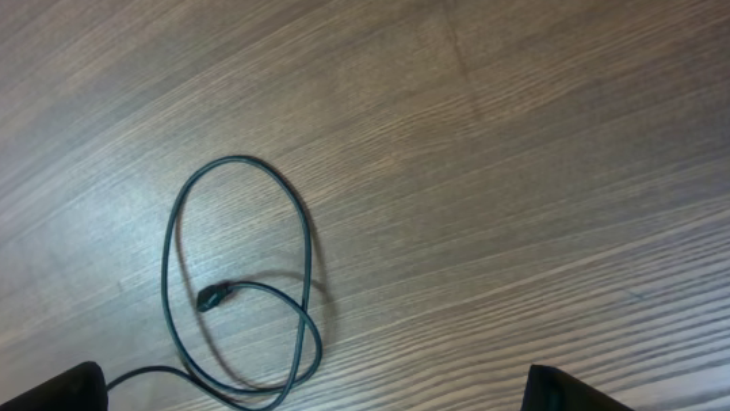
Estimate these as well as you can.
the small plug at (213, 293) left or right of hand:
left
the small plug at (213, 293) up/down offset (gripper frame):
down 15.8 centimeters
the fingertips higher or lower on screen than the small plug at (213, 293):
lower
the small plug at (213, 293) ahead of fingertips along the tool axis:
27.6 centimeters
